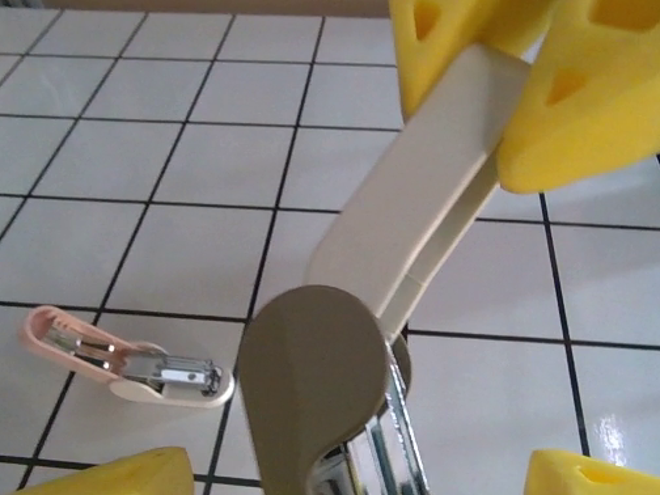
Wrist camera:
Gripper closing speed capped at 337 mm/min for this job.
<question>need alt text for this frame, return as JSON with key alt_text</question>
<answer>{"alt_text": "Yellow gripper fingers holding an open white and grey-brown stapler above a white tiled surface, with a smaller pink and white stapler lying to the left"}</answer>
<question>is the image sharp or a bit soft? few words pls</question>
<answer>A bit soft and grainy</answer>
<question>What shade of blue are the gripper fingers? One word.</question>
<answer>Yellow</answer>
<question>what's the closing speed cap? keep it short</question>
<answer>337 mm/min</answer>
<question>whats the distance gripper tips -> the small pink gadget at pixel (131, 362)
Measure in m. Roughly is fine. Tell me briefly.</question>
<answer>The gap is 0.23 m.</answer>
